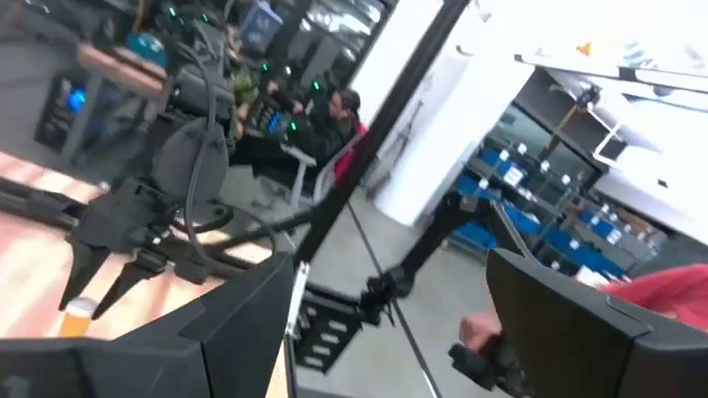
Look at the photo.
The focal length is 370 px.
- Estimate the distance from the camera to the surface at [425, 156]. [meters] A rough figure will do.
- 4.8 metres
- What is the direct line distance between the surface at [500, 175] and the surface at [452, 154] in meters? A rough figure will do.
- 0.9 metres
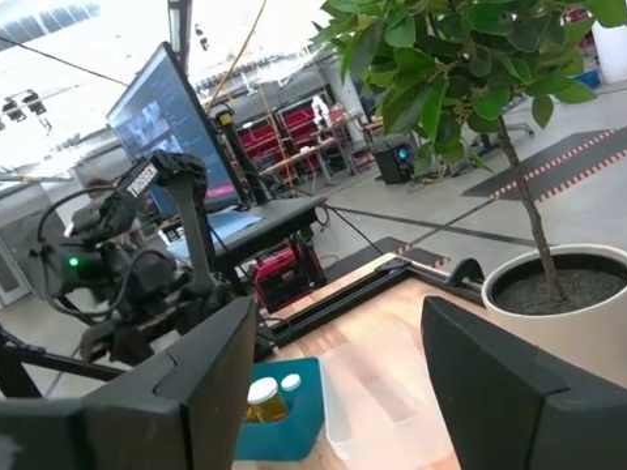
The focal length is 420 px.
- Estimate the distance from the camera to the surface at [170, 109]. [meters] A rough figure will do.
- 1.2 metres
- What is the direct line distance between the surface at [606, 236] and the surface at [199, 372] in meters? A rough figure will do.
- 3.1 metres
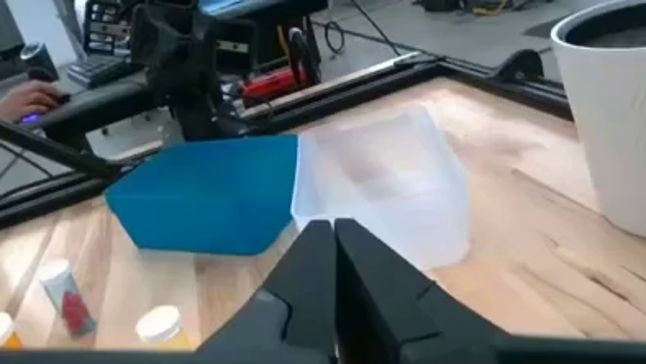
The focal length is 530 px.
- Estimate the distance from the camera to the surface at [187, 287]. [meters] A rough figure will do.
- 0.5 metres
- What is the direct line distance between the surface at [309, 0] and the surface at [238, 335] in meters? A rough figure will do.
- 1.2 metres
